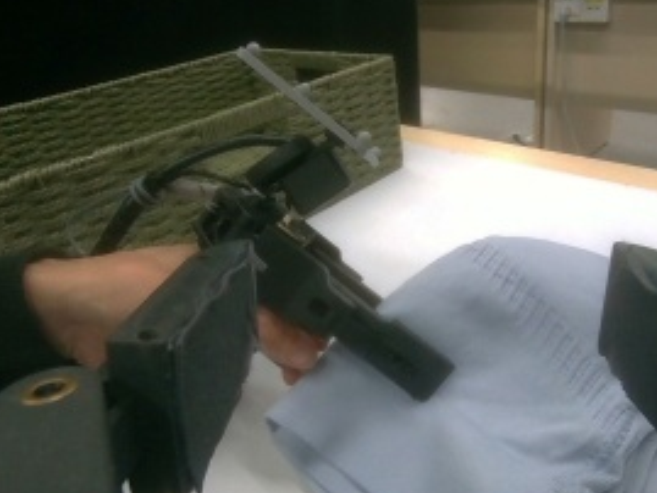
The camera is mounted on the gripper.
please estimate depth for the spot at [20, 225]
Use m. 0.360 meters
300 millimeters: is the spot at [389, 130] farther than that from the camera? yes
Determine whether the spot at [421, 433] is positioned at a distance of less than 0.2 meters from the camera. no
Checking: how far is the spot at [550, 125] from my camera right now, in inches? 65.7 inches
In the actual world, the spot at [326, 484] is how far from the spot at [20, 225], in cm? 25.9 centimeters
